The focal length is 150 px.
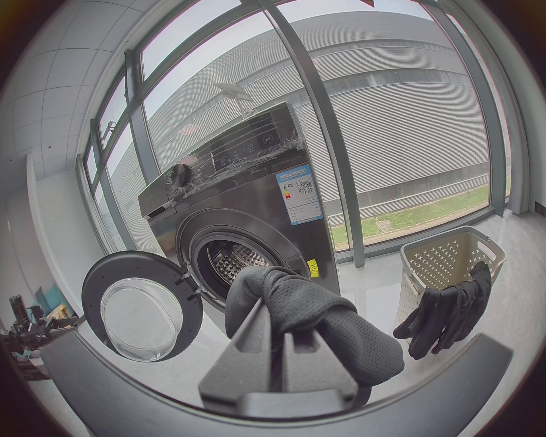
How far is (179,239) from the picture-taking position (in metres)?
0.429

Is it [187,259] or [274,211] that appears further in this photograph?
[187,259]

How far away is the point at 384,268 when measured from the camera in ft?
2.531

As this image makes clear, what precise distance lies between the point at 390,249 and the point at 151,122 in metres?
2.308

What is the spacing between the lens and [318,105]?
0.611 meters

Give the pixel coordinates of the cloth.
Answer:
[307,308]

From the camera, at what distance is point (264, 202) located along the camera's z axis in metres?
0.305

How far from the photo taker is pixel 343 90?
62.8 centimetres

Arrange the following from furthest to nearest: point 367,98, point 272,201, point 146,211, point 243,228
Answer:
point 367,98 → point 146,211 → point 243,228 → point 272,201

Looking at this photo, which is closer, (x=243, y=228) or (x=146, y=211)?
(x=243, y=228)

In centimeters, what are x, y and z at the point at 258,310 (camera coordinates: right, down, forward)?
(-0.8, 5.1, 7.3)

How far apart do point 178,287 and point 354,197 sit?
895 mm

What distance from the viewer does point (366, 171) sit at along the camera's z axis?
2.559ft

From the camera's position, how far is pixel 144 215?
0.422 meters

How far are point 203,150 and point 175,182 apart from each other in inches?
4.40

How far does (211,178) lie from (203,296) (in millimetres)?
478

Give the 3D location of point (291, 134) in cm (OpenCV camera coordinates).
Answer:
(3.1, -14.8, 23.7)

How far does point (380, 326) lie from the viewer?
47.1 centimetres
